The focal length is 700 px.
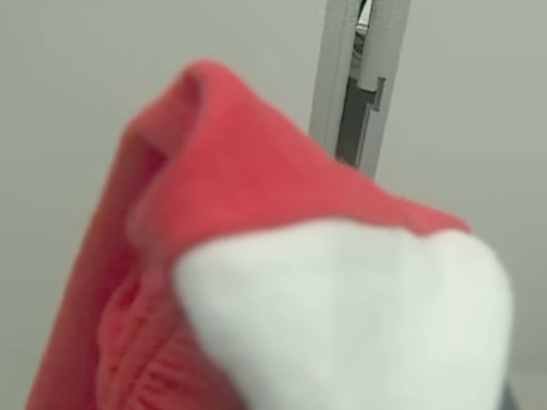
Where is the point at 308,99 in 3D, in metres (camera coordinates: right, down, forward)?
(0.034, -0.102, 0.670)

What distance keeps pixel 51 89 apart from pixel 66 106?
1.9cm

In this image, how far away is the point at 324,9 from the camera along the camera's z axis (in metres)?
0.640

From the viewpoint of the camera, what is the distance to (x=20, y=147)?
666 mm

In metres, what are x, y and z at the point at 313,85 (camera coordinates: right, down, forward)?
(0.039, -0.115, 0.666)

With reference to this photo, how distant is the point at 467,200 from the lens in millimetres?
721

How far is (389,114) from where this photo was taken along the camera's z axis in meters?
0.681

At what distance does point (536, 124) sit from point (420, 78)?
0.458ft

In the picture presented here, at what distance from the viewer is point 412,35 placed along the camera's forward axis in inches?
25.76

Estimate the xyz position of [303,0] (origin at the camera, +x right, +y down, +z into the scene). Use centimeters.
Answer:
(2.8, -18.6, 63.7)

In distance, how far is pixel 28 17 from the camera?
24.64 inches

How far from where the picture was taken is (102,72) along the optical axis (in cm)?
64.7

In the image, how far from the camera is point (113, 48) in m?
0.641

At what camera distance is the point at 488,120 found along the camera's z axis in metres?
0.690
